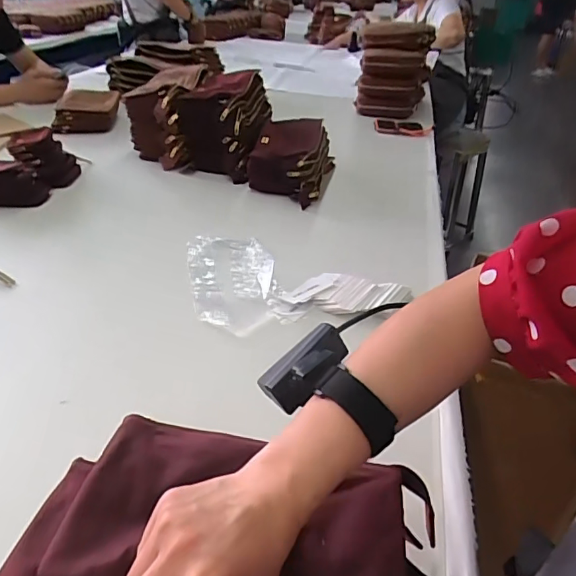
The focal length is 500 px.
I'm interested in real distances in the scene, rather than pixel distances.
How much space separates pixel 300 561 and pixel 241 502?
0.071 metres

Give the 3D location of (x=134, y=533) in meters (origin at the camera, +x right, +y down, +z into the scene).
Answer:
(-0.106, 0.170, 0.348)

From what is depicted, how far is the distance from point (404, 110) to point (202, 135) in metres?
0.879

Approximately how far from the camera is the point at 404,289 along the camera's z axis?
30.46 inches

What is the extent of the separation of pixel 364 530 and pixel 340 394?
102mm

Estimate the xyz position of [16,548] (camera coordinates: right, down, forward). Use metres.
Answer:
(-0.188, 0.180, 0.347)

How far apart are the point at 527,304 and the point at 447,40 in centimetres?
220.4

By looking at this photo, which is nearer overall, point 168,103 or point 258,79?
point 168,103

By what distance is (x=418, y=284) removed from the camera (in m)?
1.169

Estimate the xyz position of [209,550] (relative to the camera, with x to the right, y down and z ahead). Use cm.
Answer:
(-4.2, 14.1, 26.9)

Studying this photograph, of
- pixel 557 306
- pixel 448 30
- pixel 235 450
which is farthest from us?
pixel 448 30

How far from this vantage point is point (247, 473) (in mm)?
318

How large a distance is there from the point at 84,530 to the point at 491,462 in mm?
1064

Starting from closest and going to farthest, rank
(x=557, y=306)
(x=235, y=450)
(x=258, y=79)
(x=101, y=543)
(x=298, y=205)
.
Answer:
(x=557, y=306) → (x=101, y=543) → (x=235, y=450) → (x=298, y=205) → (x=258, y=79)

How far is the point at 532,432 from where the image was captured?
1153 millimetres

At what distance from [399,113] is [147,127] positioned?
89.8cm

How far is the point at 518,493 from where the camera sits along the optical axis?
1.158m

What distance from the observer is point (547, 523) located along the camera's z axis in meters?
1.135

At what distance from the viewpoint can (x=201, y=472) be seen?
38.8cm

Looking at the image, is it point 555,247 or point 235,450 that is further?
point 235,450

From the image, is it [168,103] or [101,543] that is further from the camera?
[168,103]

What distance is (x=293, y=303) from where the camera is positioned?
73.8 centimetres

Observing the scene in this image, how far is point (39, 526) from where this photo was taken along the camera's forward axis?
0.363 metres
